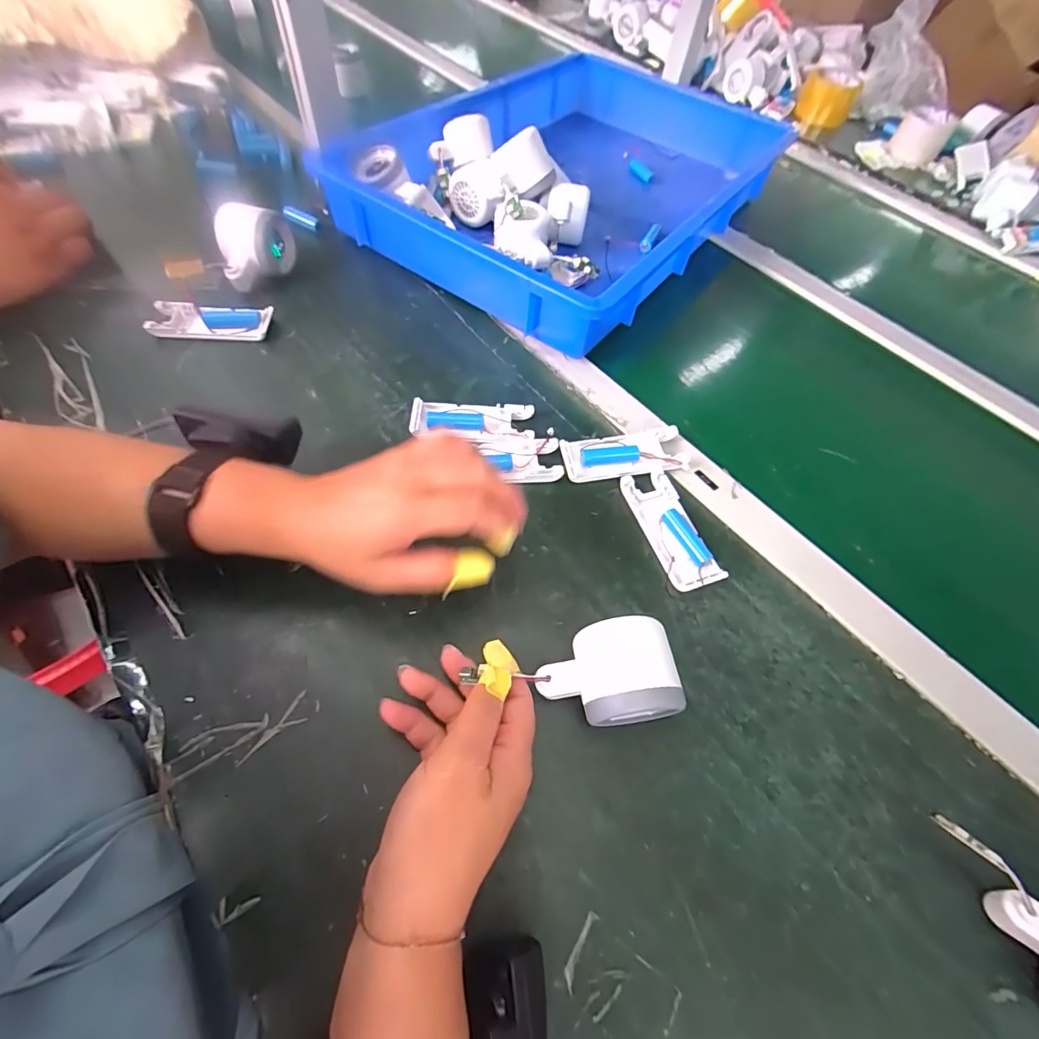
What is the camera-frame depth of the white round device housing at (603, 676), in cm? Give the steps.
Opposite edges: (535, 684), (682, 684)
Real size parallel to the image plane: about 9.0 cm
Apparent size = 682 - 535 = 147 px
Focal length: about 460 px
Distance = focal length * real size / apparent size = 460 * 9.0 / 147 = 28.2 cm
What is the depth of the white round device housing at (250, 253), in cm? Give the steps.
Opposite edges: (246, 203), (246, 293)
Real size parallel to the image plane: about 9.1 cm
Apparent size = 293 - 203 = 90 px
Distance = focal length * real size / apparent size = 460 * 9.1 / 90 = 46.5 cm
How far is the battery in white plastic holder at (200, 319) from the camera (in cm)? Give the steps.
Opposite edges: (144, 322), (269, 326)
Real size parallel to the image plane: about 12.1 cm
Apparent size = sqrt((269 - 144)^2 + (326 - 322)^2) = 125 px
Distance = focal length * real size / apparent size = 460 * 12.1 / 125 = 44.5 cm
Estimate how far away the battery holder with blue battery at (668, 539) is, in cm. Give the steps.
Opposite edges: (630, 476), (698, 588)
Real size parallel to the image plane: about 10.5 cm
Apparent size = sqrt((698 - 630)^2 + (588 - 476)^2) = 131 px
Distance = focal length * real size / apparent size = 460 * 10.5 / 131 = 36.9 cm
